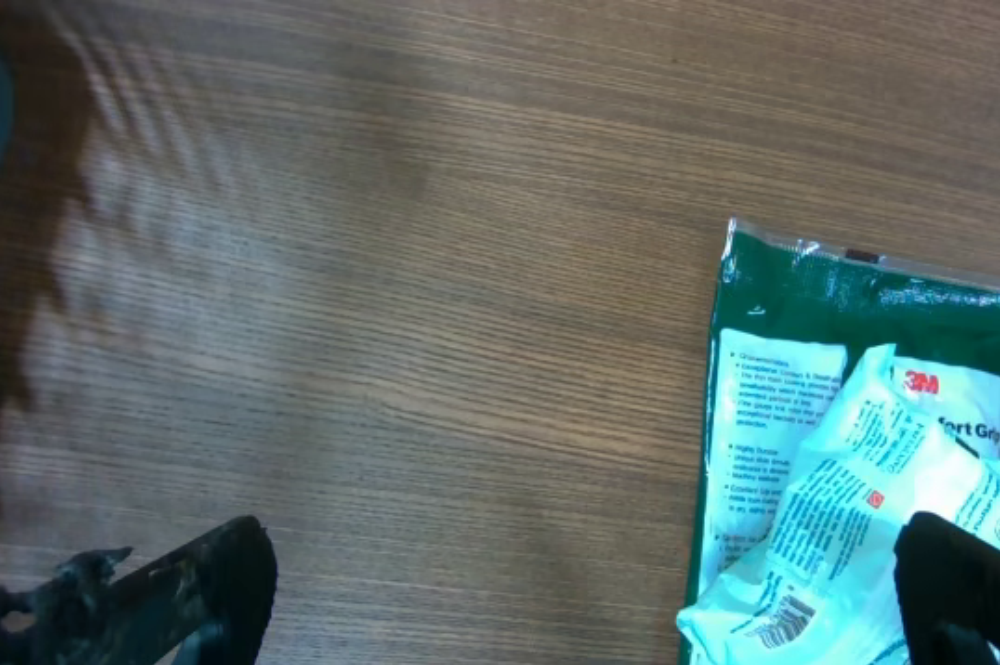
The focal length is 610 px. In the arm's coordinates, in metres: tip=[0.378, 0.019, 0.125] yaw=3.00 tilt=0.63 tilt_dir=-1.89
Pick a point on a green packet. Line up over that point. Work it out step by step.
Green packet: pixel (820, 299)
Where the gripper would land: (538, 483)
Gap right in the picture ≈ 0.114 m
Gap up in the picture ≈ 0.075 m
Picture right, in the arm's axes = (cos(yaw), sin(yaw)) = (cos(3.00), sin(3.00)) = (-0.990, 0.141)
Picture up, in the arm's axes = (-sin(yaw), cos(yaw)) = (-0.141, -0.990)
Move = gap right * picture right + gap up * picture up = 0.114 * (-0.990, 0.141) + 0.075 * (-0.141, -0.990) = (-0.123, -0.058) m
Goal = tip + move = (0.378, 0.019) + (-0.123, -0.058) = (0.255, -0.039) m
Distance to move = sqrt((-0.123)^2 + (-0.058)^2) = 0.136 m
Already lined up (within 0.02 m)? 0.136 >= 0.02, so no
